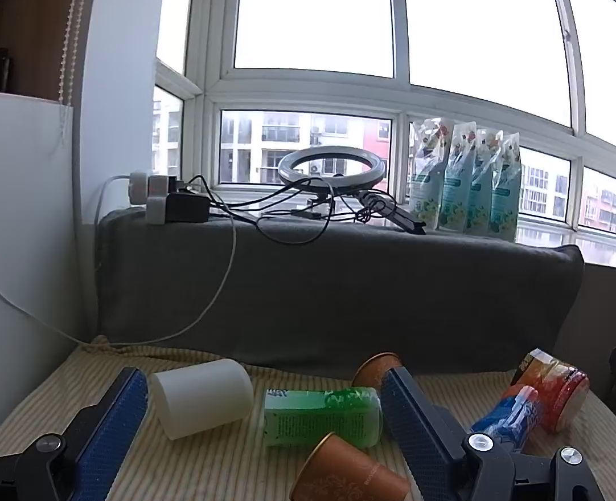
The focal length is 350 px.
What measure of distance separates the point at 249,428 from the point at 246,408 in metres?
0.03

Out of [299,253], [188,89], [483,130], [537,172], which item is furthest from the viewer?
[537,172]

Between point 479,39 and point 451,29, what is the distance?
13.2cm

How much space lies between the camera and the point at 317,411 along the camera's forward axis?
308 mm

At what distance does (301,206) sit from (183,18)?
0.86 meters

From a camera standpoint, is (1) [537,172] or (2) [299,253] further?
(1) [537,172]

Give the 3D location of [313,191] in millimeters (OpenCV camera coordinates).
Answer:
(12, -122, 725)

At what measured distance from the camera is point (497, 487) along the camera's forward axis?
0.177 ft

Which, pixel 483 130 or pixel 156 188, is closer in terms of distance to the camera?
pixel 156 188

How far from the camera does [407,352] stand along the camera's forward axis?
1.679 feet

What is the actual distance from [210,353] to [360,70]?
1.11 metres

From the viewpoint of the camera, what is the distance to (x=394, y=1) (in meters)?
1.08

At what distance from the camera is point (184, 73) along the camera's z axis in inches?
42.16

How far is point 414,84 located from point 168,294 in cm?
115.0

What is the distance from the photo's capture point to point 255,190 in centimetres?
119.5

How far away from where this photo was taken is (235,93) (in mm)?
1140

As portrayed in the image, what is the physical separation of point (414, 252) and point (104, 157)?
1.785 feet

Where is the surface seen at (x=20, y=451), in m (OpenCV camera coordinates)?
(-0.290, 0.205, 0.223)

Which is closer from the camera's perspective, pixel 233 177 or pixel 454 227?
pixel 454 227

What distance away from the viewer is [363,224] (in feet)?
1.72

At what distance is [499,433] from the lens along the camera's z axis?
263mm

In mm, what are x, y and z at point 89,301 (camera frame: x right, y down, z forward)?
(-366, 82, 501)

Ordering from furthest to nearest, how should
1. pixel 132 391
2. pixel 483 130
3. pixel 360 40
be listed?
pixel 360 40 > pixel 483 130 > pixel 132 391
